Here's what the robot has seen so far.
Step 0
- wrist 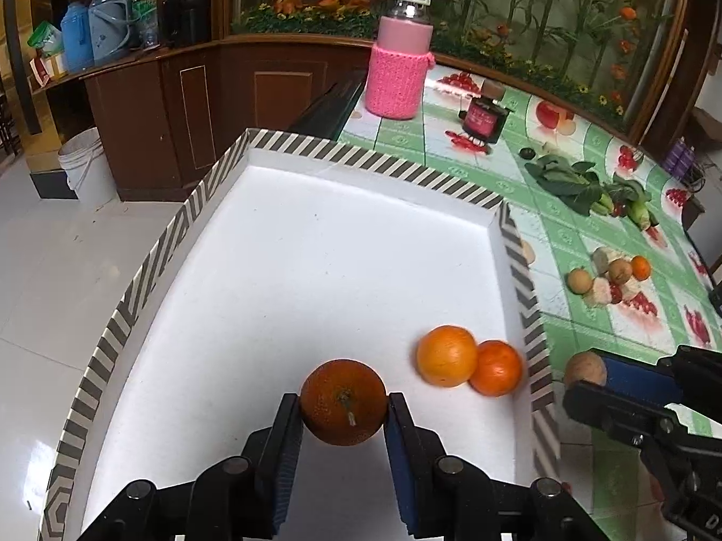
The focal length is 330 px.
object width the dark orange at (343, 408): 0.031 meters.
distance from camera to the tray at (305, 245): 0.218 meters.
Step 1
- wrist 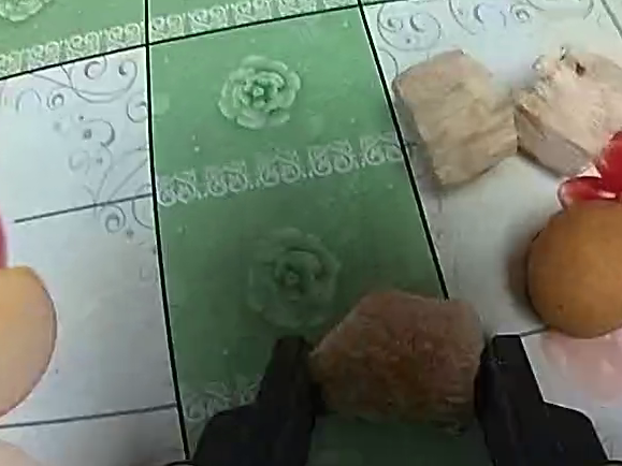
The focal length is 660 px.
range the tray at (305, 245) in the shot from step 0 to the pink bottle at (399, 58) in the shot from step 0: 0.301 meters.
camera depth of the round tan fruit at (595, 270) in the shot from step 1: 0.119 meters.
